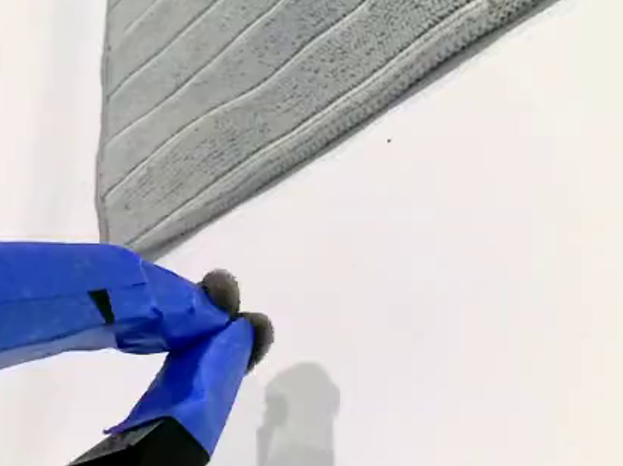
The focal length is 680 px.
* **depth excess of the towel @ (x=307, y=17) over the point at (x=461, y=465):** 7 cm.
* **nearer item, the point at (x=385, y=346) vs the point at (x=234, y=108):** The point at (x=385, y=346).
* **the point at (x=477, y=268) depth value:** 13 cm.
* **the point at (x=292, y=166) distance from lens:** 18 cm.
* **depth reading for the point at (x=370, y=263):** 15 cm.
